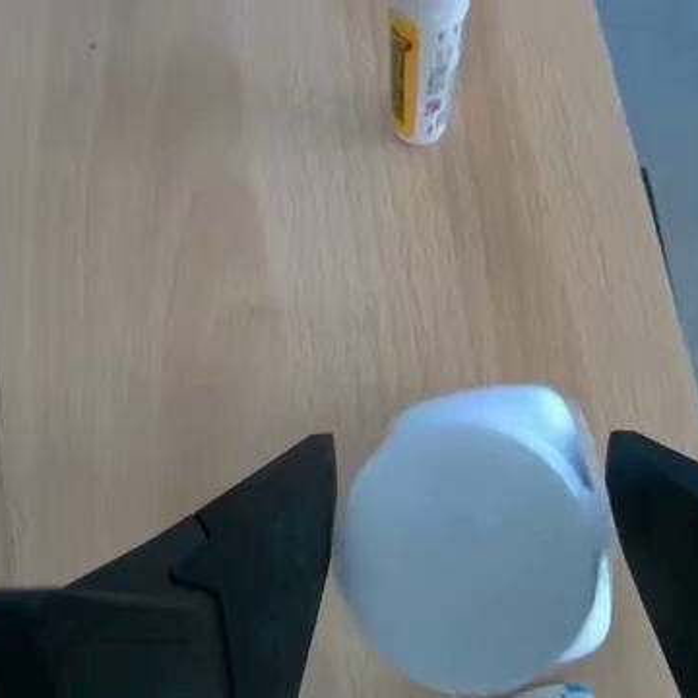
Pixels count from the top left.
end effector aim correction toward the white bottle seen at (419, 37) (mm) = left by 11, up by 71
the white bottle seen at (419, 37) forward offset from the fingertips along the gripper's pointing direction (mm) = 58
